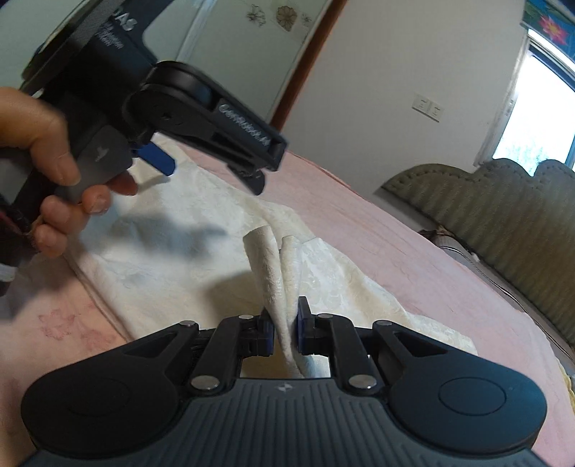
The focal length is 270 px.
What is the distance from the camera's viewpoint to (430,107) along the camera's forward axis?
45.71 inches

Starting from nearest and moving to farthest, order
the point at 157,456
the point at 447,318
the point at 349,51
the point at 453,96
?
the point at 157,456 → the point at 447,318 → the point at 453,96 → the point at 349,51

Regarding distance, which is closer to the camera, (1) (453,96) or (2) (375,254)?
(2) (375,254)

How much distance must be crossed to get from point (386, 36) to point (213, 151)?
1.625m

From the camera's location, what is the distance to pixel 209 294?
0.183 meters

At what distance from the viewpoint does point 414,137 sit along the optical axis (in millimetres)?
1236

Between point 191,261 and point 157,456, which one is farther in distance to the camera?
point 191,261

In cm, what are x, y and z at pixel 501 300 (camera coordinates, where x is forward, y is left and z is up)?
(51.7, -54.5, -14.2)

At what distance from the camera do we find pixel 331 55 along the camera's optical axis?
1.334m

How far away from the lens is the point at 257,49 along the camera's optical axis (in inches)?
41.80

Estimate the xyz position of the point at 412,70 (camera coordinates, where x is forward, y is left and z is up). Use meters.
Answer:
(1.145, -0.688, 0.951)

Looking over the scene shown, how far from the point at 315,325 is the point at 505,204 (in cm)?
145.4

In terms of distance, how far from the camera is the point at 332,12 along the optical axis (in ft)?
3.886

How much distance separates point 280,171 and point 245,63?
0.929 meters

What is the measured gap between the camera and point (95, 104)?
0.325 feet

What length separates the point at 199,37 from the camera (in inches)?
30.84

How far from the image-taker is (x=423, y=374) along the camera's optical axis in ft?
0.185

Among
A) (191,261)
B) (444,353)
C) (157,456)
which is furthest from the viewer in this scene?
(191,261)

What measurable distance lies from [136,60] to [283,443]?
0.157 meters

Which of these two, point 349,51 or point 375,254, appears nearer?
point 375,254

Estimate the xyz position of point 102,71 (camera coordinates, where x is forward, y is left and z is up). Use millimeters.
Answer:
(86, 87, 82)

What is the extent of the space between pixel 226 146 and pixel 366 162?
137.4cm

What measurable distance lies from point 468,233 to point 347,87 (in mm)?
1040
